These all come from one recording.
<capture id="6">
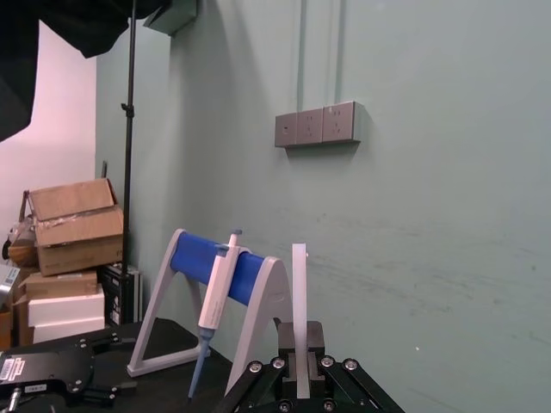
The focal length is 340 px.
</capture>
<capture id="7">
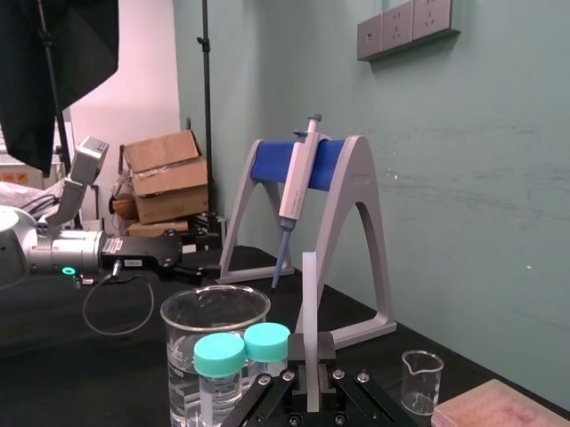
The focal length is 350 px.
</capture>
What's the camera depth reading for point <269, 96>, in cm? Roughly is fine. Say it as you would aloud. one hundred thirty-four centimetres
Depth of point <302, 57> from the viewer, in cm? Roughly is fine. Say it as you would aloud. one hundred thirteen centimetres
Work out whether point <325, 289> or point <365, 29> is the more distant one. point <365, 29>
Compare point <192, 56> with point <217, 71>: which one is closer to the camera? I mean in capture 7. point <217, 71>
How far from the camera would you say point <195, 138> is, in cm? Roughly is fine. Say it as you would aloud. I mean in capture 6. one hundred thirty-three centimetres
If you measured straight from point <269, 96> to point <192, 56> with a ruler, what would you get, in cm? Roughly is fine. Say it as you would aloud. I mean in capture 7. one hundred ten centimetres
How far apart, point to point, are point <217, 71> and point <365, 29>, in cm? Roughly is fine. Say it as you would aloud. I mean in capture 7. one hundred fourteen centimetres
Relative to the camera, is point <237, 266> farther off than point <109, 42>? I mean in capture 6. no
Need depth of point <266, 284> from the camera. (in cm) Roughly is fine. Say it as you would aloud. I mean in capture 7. sixty-eight centimetres
